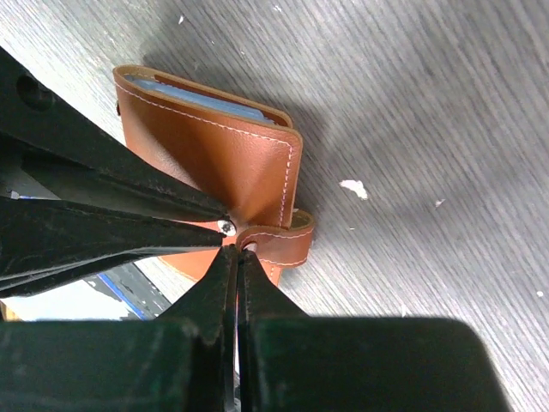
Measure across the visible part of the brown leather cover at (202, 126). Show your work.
True span ≈ 8.7 cm
Opposite edges: (143, 66), (311, 235)
Span in pixels = √((311 − 143)² + (235 − 66)²) = 238 px
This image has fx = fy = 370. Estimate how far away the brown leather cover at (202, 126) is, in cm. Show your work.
Depth = focal length × true span / span in pixels = 370 × 8.7 / 238 = 13.5 cm
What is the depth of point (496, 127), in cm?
9.5
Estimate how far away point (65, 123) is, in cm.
9.3
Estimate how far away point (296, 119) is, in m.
0.12
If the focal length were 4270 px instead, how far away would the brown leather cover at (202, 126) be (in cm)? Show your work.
Depth = focal length × true span / span in pixels = 4270 × 8.7 / 238 = 156.1 cm
